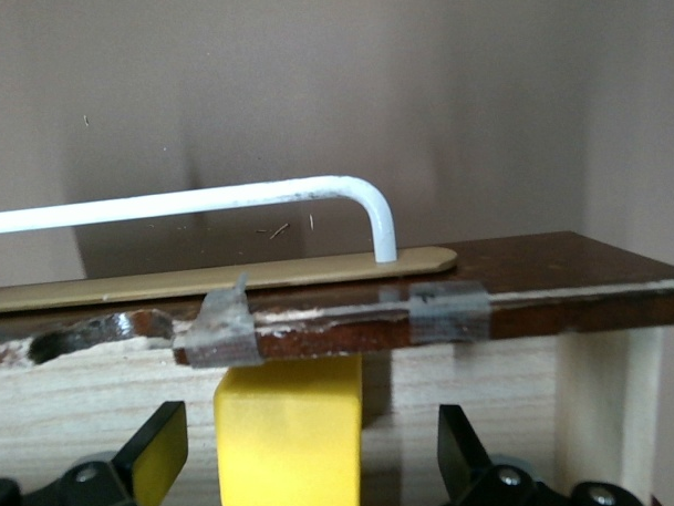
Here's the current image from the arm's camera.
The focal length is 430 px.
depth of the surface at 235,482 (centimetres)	14.9
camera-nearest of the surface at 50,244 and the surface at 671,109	surface at 671,109
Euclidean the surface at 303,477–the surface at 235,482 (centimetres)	2.4
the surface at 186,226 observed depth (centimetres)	30.9
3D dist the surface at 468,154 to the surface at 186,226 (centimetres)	20.3
